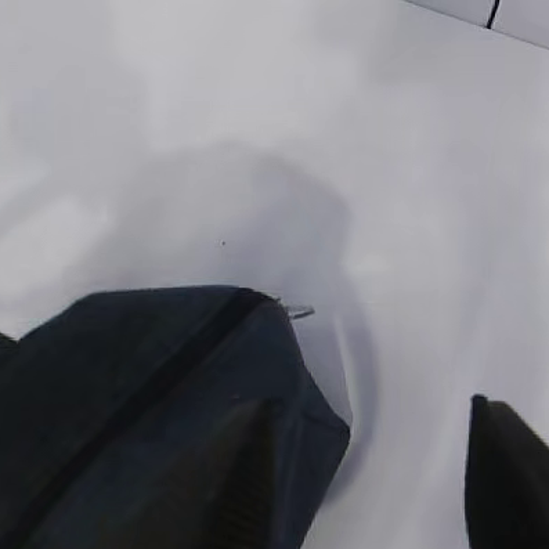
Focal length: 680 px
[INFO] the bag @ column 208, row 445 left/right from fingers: 1 in left
